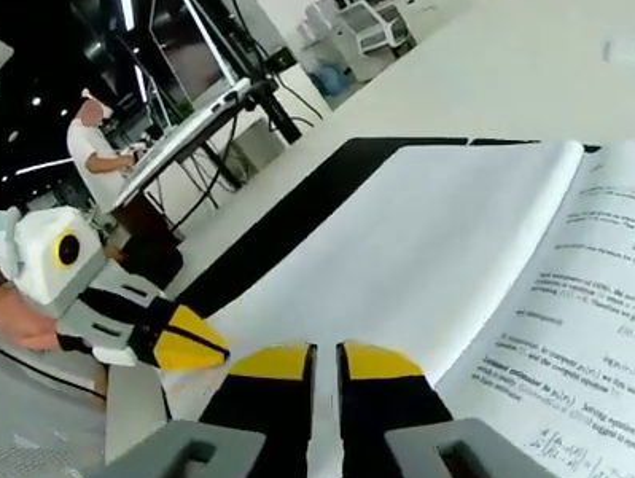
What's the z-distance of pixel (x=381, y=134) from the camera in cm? Depth: 35.8 cm.
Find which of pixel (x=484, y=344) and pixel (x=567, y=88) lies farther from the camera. Looks like pixel (x=567, y=88).
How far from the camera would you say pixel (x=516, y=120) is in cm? The depth is 22.6 cm.
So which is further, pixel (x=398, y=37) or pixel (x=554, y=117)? Pixel (x=398, y=37).
